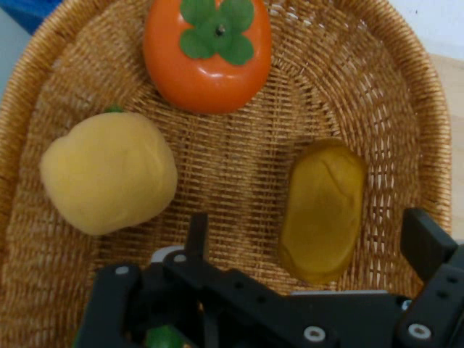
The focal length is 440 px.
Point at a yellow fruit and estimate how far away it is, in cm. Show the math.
Location: (109, 171)
Opposite edges: (53, 204), (166, 142)
Apparent size = sqrt((166 - 53)^2 + (204 - 142)^2) = 129 px
Physical size ≈ 7.6 cm
Distance from the camera = focal length * physical size / apparent size = 440 * 7.6 / 129 = 25.9 cm
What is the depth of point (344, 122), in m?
0.316
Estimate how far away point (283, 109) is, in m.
0.325
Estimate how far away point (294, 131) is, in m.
0.321
